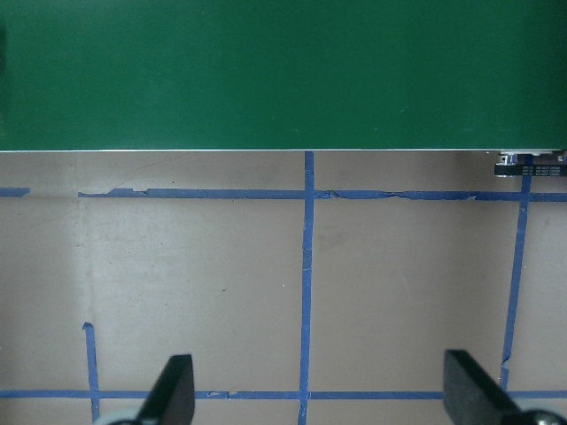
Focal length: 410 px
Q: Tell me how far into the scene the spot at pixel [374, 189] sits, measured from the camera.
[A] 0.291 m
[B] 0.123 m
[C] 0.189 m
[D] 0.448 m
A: [D] 0.448 m
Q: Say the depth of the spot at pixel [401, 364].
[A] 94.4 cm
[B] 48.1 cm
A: [B] 48.1 cm
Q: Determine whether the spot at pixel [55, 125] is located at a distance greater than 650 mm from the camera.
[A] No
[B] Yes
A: [A] No
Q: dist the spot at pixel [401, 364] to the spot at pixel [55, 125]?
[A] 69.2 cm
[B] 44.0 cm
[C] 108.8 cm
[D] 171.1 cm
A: [B] 44.0 cm
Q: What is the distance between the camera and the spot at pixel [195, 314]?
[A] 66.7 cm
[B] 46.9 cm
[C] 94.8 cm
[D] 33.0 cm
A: [B] 46.9 cm
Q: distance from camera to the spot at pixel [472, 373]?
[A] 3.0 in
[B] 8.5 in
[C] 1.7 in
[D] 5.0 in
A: [D] 5.0 in
